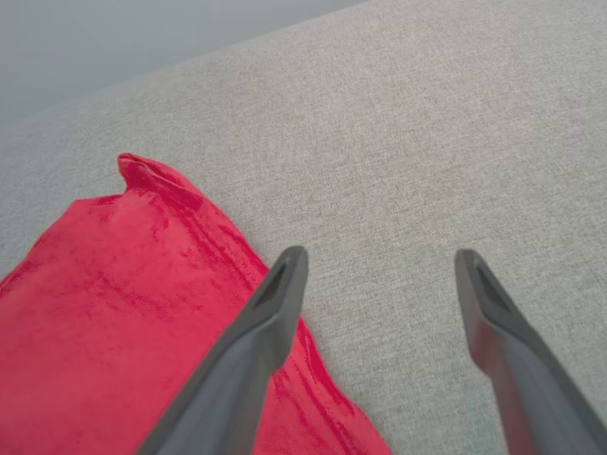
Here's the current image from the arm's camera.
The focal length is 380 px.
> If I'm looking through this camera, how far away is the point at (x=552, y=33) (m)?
0.261 meters
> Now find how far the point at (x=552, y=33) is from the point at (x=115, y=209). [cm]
34.4 centimeters
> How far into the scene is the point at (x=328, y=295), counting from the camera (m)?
0.193 meters
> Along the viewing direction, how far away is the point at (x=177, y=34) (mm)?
603 millimeters
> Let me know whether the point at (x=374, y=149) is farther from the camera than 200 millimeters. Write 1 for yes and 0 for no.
1
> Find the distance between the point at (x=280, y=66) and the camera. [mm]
334 millimeters
